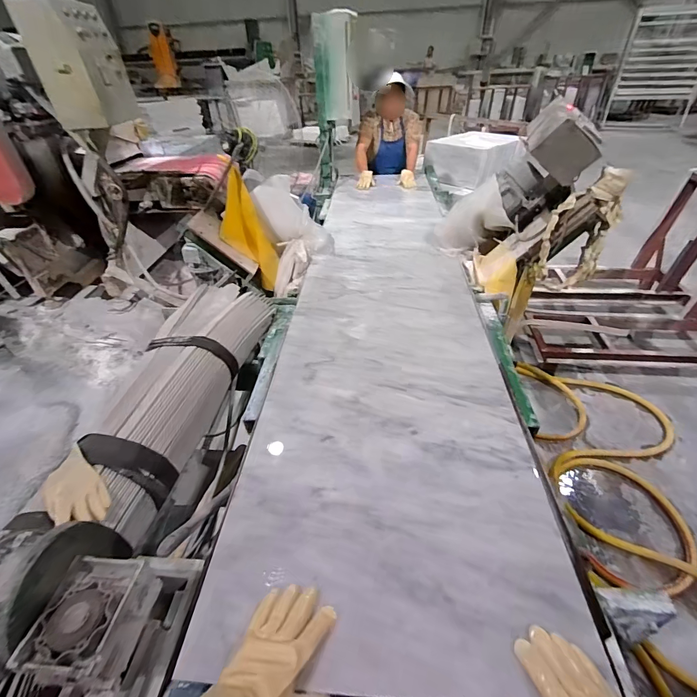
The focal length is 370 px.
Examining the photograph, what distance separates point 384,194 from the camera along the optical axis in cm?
218.7

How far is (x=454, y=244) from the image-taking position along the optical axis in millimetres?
1479

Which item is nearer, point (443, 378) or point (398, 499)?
point (398, 499)

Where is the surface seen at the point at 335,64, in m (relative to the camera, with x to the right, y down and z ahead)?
(-0.071, -1.510, 1.986)

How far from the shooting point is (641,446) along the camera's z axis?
1605 mm

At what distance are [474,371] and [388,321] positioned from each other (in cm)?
29.4

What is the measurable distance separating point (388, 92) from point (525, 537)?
234.7 cm

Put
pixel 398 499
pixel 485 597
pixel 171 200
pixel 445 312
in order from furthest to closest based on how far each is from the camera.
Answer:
pixel 171 200
pixel 445 312
pixel 398 499
pixel 485 597

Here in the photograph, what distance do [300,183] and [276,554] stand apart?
2.13 metres

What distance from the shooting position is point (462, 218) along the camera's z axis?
1407mm

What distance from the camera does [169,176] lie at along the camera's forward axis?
2.22 m

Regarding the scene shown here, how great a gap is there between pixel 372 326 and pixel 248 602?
737 millimetres

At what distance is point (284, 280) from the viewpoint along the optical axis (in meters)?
1.50

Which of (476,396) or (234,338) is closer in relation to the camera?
(476,396)

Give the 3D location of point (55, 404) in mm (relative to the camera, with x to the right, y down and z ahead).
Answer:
(-1341, 257, 1708)

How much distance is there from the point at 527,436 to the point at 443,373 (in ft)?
0.84

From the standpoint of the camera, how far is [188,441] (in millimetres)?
973

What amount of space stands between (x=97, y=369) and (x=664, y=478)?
2.58 meters

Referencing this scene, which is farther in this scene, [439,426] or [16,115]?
[16,115]

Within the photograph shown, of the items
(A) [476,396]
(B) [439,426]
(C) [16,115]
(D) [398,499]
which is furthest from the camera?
(C) [16,115]

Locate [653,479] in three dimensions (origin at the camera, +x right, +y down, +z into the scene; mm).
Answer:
(1238, 533, 1517)

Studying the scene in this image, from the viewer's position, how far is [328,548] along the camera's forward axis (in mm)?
640

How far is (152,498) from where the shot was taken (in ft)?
2.90
